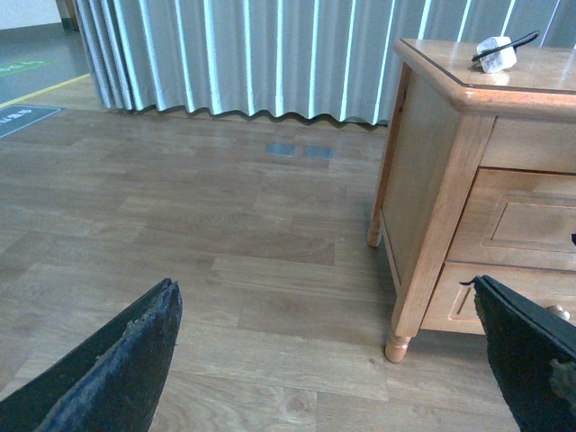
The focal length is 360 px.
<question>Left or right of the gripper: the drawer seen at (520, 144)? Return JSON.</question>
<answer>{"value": "right"}</answer>
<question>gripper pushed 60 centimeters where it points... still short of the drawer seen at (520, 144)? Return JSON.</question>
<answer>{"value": false}</answer>
